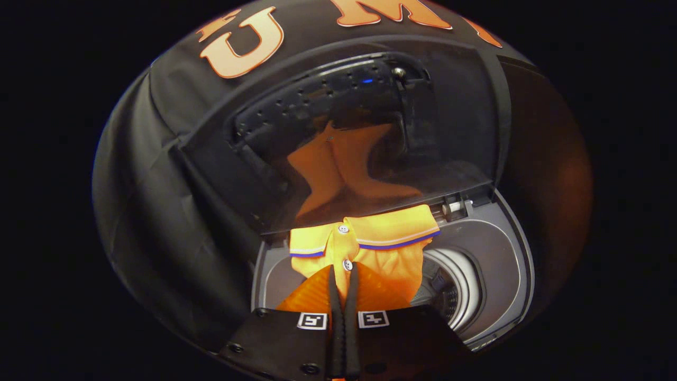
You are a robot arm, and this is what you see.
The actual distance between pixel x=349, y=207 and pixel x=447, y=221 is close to 12.3 cm.
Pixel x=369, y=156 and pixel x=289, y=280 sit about 24.2 cm from each other.
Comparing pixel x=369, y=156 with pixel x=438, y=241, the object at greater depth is pixel x=438, y=241.
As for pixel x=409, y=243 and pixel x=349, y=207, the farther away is pixel x=349, y=207.
